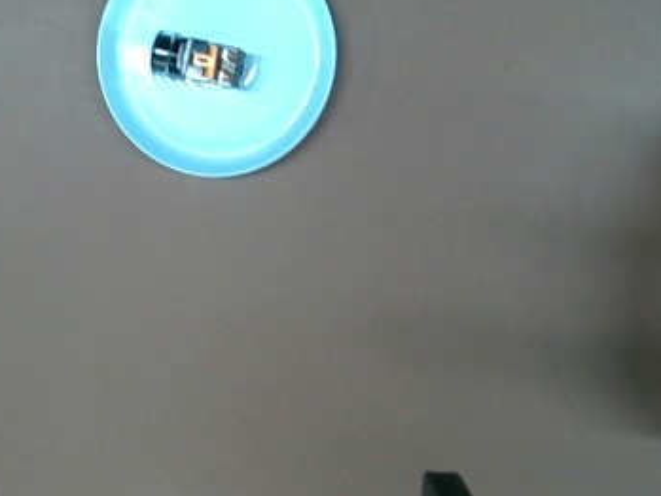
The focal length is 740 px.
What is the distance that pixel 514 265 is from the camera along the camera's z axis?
1.939 ft

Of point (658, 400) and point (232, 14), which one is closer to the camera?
point (232, 14)

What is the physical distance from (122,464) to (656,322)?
452mm

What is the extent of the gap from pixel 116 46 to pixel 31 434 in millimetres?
343

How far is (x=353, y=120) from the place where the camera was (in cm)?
57.5

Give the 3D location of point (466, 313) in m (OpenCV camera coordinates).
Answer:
(0.106, 0.052, 0.598)

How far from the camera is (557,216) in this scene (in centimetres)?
58.4

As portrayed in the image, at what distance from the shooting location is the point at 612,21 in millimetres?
560

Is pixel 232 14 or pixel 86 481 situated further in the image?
pixel 86 481

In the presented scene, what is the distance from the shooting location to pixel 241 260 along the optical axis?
0.594 meters

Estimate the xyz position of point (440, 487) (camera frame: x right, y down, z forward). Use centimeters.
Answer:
(2.1, 4.7, 14.7)

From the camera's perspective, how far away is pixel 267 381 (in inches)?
24.04

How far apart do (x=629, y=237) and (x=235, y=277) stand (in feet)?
1.007

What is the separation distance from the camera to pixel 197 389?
613mm

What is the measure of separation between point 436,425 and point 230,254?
21.9cm

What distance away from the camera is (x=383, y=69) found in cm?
56.8

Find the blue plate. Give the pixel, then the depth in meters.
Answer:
(218, 133), 0.572 meters
